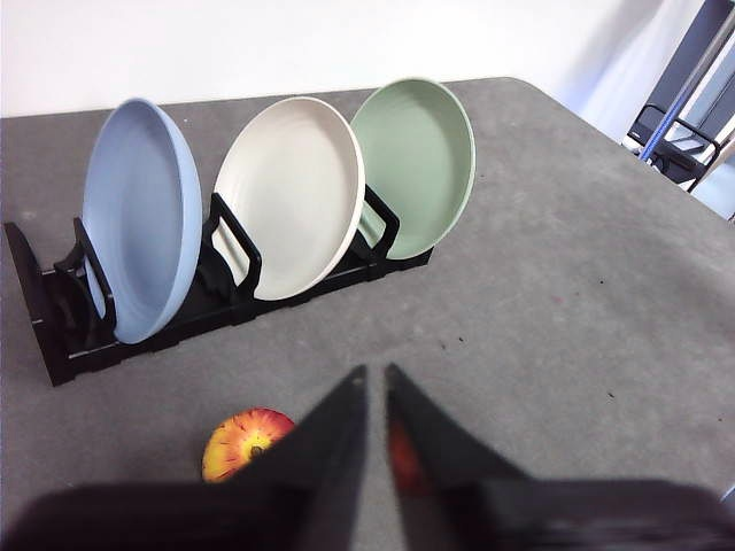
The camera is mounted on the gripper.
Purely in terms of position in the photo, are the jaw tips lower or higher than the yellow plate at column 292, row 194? lower
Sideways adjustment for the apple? left: 0.092 metres
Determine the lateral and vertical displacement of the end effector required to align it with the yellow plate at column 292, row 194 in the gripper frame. left: 0.087 metres; down: 0.038 metres
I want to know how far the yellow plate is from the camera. 0.536 metres
